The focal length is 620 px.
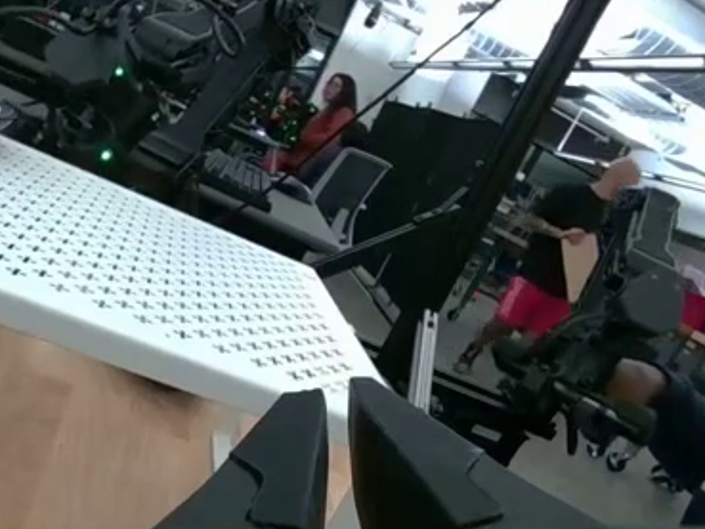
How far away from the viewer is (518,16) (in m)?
4.27

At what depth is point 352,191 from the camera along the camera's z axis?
3138 millimetres

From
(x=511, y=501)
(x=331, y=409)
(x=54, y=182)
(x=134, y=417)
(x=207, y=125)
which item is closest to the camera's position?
(x=511, y=501)

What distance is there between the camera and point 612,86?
4.55m

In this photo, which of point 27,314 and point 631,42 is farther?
point 631,42

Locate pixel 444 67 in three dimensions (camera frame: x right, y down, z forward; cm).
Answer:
(61.6, -136.3, 447.1)

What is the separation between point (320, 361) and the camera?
0.28 m

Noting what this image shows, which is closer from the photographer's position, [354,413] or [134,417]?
[354,413]

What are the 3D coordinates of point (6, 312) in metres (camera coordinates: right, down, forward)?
(-0.116, 0.016, 0.193)

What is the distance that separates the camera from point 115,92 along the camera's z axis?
53.2cm

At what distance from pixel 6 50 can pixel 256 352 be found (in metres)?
1.22

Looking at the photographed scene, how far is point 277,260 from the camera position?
16.82 inches

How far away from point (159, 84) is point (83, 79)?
2.99 inches

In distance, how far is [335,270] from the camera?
829 millimetres

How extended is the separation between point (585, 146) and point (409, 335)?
13.841 ft

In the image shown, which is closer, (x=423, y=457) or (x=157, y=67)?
(x=423, y=457)

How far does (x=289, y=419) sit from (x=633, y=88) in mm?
5021

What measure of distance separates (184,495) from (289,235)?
3.077 feet

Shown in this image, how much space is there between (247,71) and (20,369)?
1.506ft

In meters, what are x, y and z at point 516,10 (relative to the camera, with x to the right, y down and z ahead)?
(1.049, -1.653, 4.261)

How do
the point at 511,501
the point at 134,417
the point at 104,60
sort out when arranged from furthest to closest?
the point at 104,60, the point at 134,417, the point at 511,501

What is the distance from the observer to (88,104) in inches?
20.76

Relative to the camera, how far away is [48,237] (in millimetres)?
253
